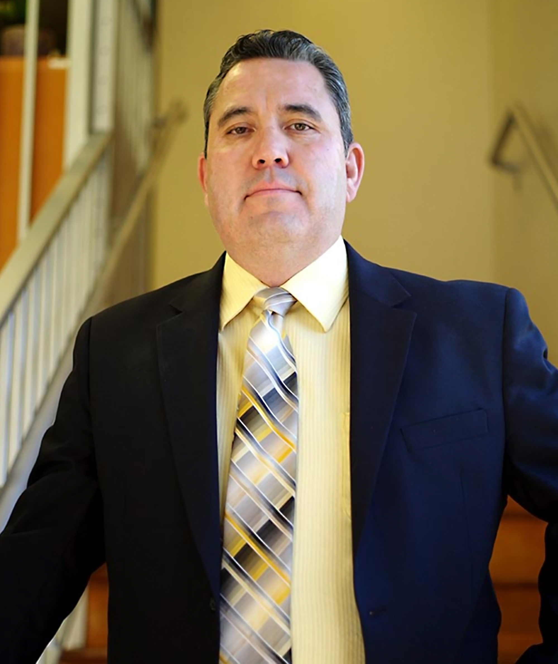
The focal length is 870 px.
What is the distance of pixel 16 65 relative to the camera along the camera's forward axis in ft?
10.9

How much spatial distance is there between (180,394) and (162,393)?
0.03 meters

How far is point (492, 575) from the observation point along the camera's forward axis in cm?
215

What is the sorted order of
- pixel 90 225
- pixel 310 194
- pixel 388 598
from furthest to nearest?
pixel 90 225 > pixel 310 194 > pixel 388 598

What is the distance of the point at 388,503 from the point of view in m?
1.11

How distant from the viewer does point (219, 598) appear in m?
1.09

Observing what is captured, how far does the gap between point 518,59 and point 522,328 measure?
2506 mm

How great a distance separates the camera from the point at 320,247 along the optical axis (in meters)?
1.30

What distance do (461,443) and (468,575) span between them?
166 millimetres

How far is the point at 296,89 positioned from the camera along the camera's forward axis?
1.32 m

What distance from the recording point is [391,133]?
379cm

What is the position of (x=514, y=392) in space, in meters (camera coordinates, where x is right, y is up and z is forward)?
(0.31, -0.08, 1.16)

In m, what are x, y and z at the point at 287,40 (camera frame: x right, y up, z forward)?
(0.01, 0.45, 1.35)

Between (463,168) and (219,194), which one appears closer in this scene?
(219,194)

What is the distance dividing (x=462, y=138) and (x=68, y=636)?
8.74 feet

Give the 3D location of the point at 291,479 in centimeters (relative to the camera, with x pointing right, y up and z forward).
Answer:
(2, -19, 115)

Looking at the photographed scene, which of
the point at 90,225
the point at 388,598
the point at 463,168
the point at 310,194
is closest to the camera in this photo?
the point at 388,598

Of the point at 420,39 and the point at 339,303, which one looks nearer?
the point at 339,303

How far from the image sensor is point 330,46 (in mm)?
3830

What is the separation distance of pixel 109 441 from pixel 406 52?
3075mm

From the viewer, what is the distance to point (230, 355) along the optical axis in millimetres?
1276

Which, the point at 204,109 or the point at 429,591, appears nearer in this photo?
the point at 429,591

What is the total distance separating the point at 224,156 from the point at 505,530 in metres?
1.35
